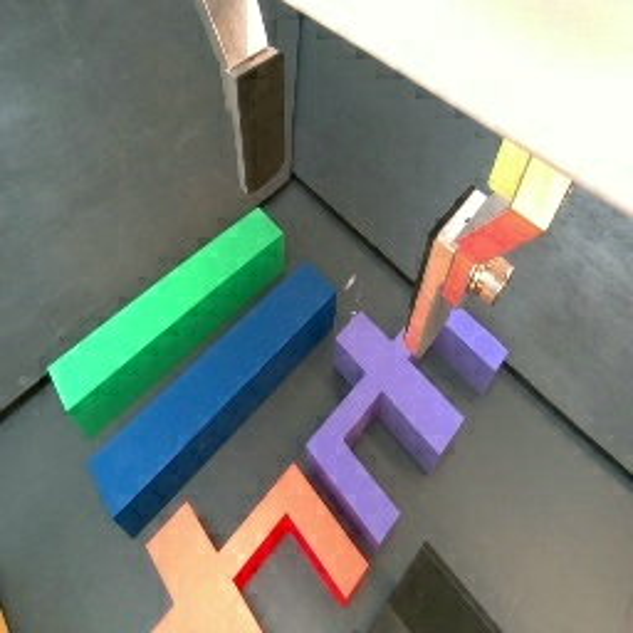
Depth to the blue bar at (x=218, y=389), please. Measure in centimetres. Maybe 27.6 cm.
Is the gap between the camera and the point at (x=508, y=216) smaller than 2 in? no
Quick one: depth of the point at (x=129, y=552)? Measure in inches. The depth is 10.2 in.
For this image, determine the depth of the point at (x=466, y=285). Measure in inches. Somewhere near 4.5 in.
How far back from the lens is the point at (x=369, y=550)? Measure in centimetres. About 25.9 cm.
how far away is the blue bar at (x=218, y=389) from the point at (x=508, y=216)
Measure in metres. I'd say 0.219 m.
